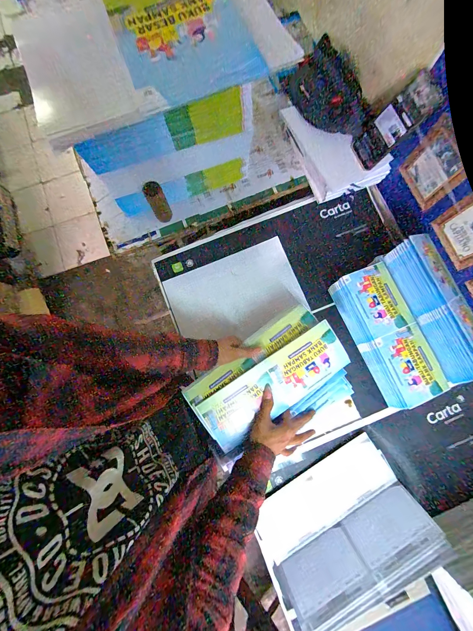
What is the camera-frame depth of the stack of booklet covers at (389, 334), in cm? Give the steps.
Edges: (353, 272), (423, 403)
Real size across the line of sight ≈ 34.1 cm
Size in the image = √((423 - 353)² + (403 - 272)²) = 149 px
Focal length ≈ 270 px
Distance from the camera = focal length × real size / size in the image = 270 × 34.1 / 149 = 61.8 cm
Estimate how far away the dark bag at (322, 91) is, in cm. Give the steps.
Edges: (298, 64), (361, 131)
Real size across the line of sight ≈ 21.8 cm
Size in the image = √((361 - 298)² + (131 - 64)²) = 92 px
Distance from the camera = focal length × real size / size in the image = 270 × 21.8 / 92 = 64.0 cm
